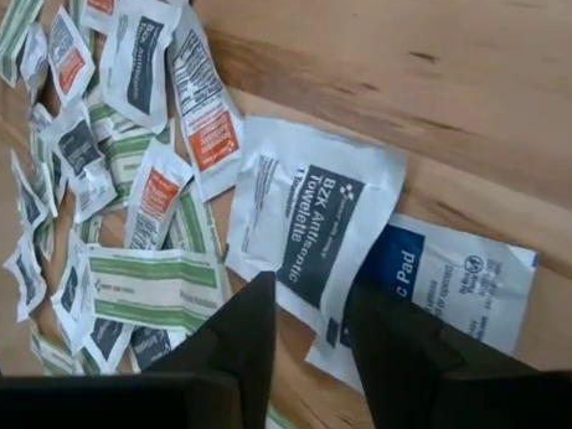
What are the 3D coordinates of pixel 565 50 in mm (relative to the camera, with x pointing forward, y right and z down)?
(77, 53, -31)

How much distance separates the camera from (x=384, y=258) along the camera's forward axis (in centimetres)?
10.4

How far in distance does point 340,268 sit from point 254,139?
0.051 m

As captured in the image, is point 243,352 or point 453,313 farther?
point 453,313

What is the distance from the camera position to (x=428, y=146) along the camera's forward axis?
0.312 ft

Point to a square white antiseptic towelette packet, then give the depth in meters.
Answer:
[310,217], 0.118 meters

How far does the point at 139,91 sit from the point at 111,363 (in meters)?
0.132

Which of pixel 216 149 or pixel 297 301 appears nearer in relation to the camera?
pixel 297 301

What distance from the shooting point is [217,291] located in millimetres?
146

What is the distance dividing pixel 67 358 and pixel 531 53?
0.276 meters

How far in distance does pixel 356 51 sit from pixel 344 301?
67 mm

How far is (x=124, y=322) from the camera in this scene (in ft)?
0.619

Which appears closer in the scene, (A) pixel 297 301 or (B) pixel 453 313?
(B) pixel 453 313

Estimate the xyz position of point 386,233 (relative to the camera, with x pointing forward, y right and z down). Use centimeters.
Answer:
(10.3, 2.6, 0.5)

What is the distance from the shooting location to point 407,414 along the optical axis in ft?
0.224

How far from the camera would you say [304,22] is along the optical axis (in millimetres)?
116

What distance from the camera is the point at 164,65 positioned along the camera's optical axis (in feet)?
0.526

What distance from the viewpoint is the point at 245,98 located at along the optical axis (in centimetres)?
13.4
